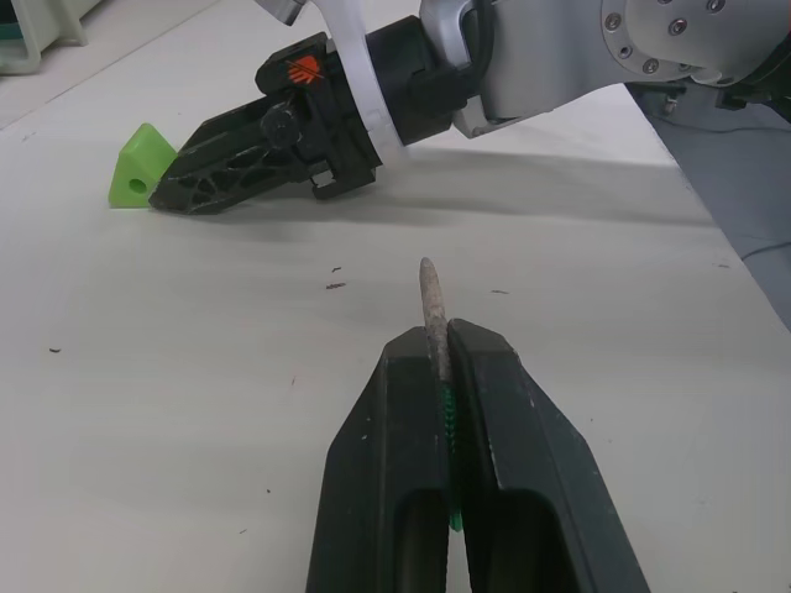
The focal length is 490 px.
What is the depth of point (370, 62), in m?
0.186
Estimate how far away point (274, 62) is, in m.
0.197
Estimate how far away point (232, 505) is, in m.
0.122
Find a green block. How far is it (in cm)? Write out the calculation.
Location: (146, 155)
Edge pixels: (117, 207), (160, 133)
Span in pixels = sqrt((160 - 117)^2 + (207 - 133)^2) = 86 px
Real span ≈ 4.0 cm
Distance from the camera = focal length * real span / span in pixels = 490 * 4.0 / 86 = 22.8 cm
